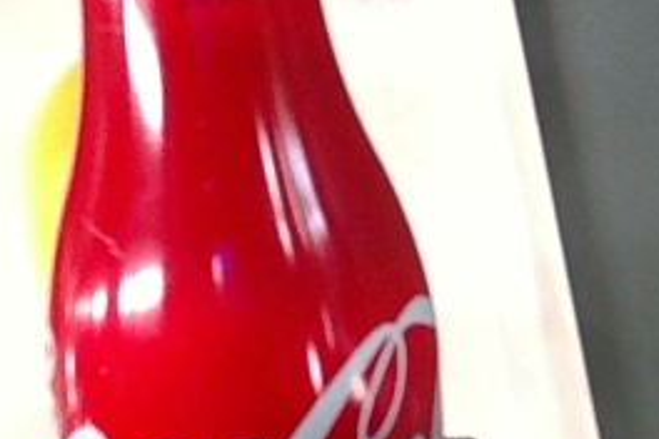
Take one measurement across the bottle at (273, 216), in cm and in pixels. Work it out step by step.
True size ≈ 4.0 cm
Opposite edges: (60, 228), (401, 210)
Size in pixels = √((401 − 60)² + (228 − 210)²) = 341 px
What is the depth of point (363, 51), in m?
0.267
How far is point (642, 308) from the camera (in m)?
0.262
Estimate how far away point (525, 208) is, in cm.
26.4
